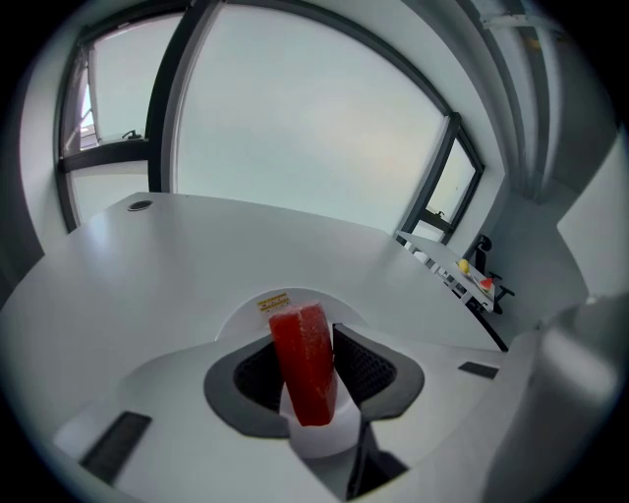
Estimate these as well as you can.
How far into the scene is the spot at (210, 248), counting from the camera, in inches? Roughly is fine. 8in.
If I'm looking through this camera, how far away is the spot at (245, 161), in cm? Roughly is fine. 60cm.
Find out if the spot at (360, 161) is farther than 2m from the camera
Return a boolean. False
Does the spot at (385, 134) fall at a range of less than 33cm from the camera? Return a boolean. False
